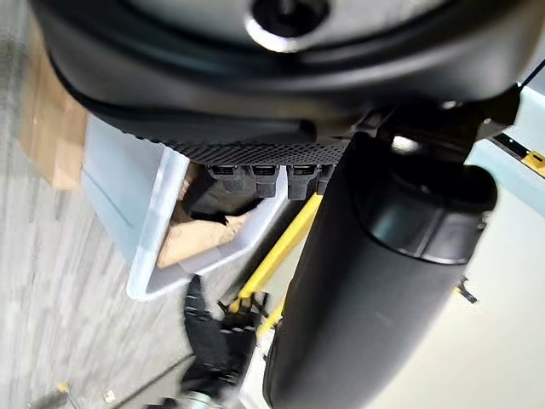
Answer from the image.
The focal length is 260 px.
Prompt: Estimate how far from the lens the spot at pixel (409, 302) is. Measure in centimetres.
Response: 6.1

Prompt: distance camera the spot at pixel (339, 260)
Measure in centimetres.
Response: 6.3

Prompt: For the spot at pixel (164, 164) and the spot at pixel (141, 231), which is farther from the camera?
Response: spot at pixel (141, 231)

